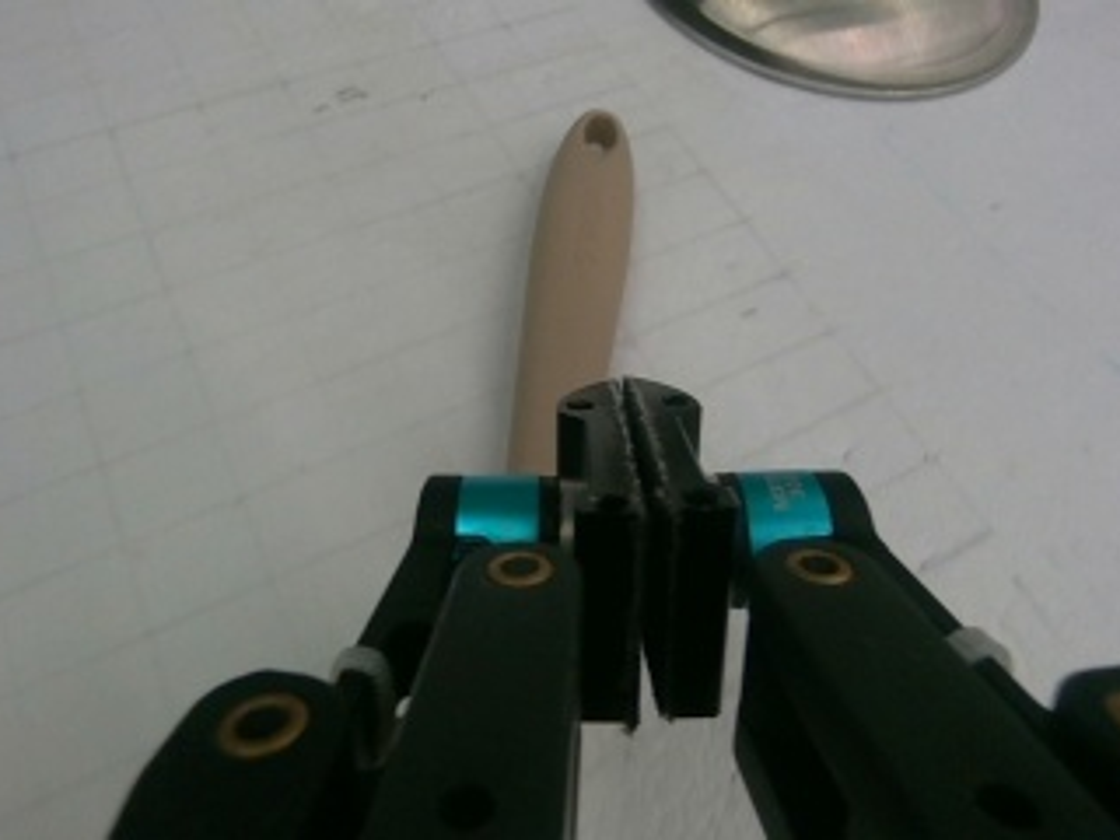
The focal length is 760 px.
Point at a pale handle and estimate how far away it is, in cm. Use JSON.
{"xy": [586, 215], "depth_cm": 18.5}
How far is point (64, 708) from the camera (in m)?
0.136
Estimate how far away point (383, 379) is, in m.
0.173
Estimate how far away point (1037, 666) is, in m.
0.153
